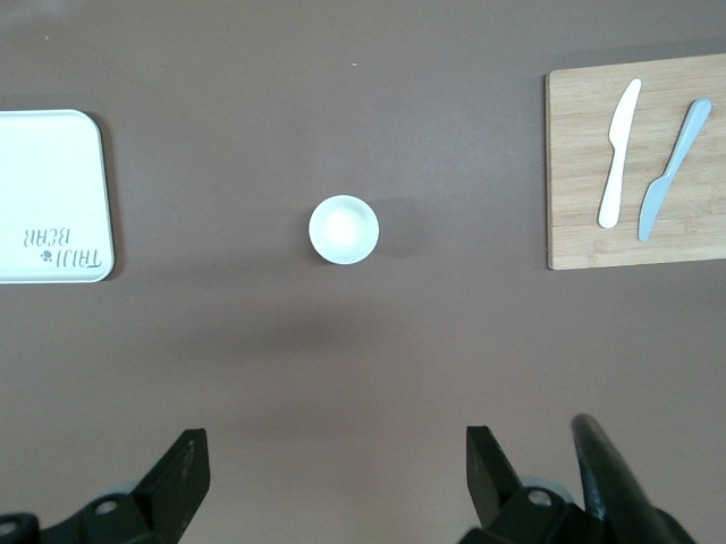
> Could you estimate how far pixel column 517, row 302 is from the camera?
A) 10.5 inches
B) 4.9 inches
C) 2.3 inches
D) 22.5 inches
D)
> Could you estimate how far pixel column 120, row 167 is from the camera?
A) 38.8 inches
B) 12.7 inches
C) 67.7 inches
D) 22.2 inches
D)
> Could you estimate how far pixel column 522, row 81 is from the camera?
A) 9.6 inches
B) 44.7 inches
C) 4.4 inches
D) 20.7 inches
D)
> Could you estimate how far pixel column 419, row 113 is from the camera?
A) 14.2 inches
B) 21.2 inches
B)
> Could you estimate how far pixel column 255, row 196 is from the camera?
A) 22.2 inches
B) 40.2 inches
A)
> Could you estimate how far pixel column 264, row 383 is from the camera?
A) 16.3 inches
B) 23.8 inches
B)
